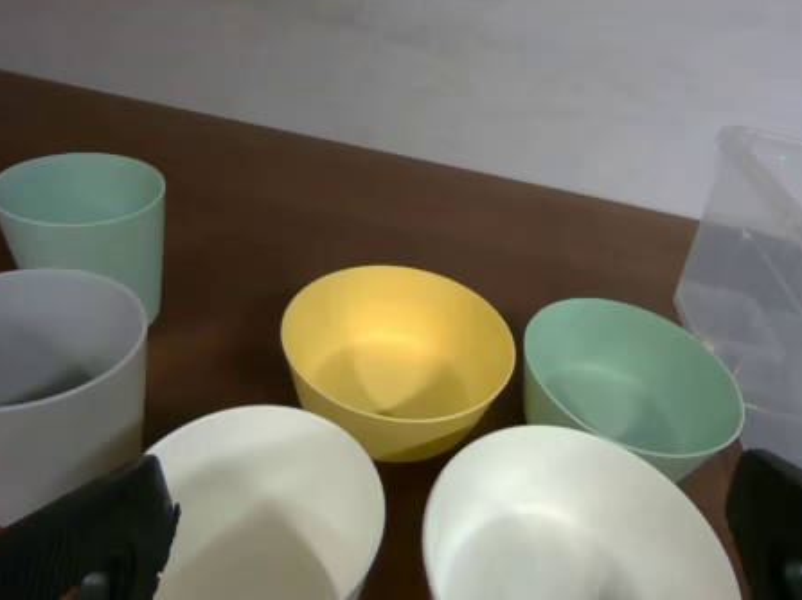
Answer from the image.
### what's the forward distance to the yellow bowl near (396, 340) from the fingertips along the gripper's pointing direction
(Unit: inches) Digits only.
9.2

### From this vantage point, how far off is the white bowl near (556, 520), in inches? Digits only.
10.7

### How do I reposition the tool tip sideways and up or down so it's aimed at the white bowl near (556, 520), in inches?
right: 1.8 / down: 5.8

### How far to the side of the end effector does the yellow bowl near (396, 340) lie, in inches?
left: 1.5

